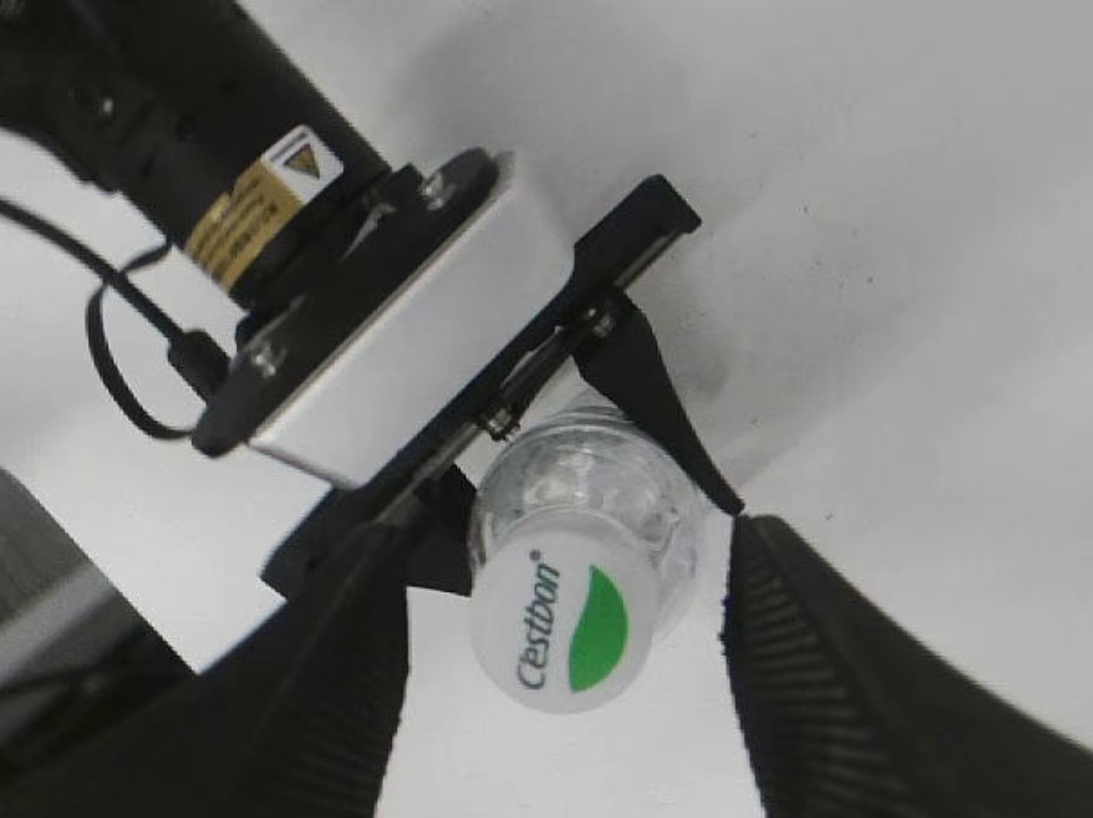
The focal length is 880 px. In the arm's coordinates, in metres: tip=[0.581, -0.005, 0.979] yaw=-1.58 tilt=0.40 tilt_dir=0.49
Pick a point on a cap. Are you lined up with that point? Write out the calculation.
Cap: pixel (560, 627)
Where the gripper would land: (614, 516)
Error right in the picture ≈ -0.009 m
Error up in the picture ≈ -0.020 m
Picture right, in the arm's axes = (cos(yaw), sin(yaw)) = (cos(-1.58), sin(-1.58)) = (-0.009, -1.000)
Picture up, in the arm's axes = (-sin(yaw), cos(yaw)) = (1.000, -0.009)
Move = error right × picture right + error up × picture up = -0.009 × (-0.009, -1.000) + (-0.020) × (1.000, -0.009) = (-0.020, 0.009) m
New position = tip + move = (0.581, -0.005) + (-0.020, 0.009) = (0.561, 0.004) m
Length of the move = √((-0.020)² + 0.009²) = 0.022 m
Lined up (within 0.02 m)? 0.022 ≥ 0.02, so no
